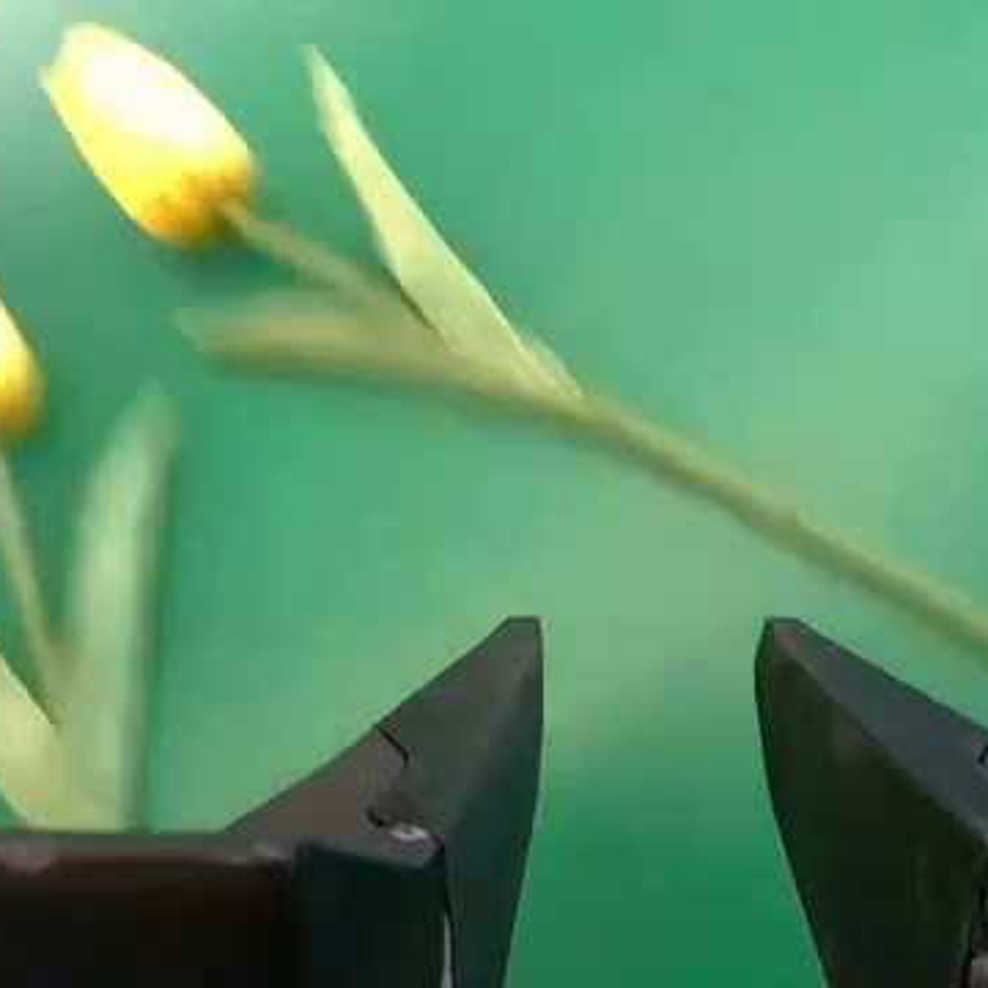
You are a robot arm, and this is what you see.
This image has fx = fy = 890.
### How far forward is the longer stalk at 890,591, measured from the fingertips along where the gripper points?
Roughly 7.4 cm ahead of the tips.

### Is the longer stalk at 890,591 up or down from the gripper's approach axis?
Move down.

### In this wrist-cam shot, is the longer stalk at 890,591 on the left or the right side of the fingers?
That's right.

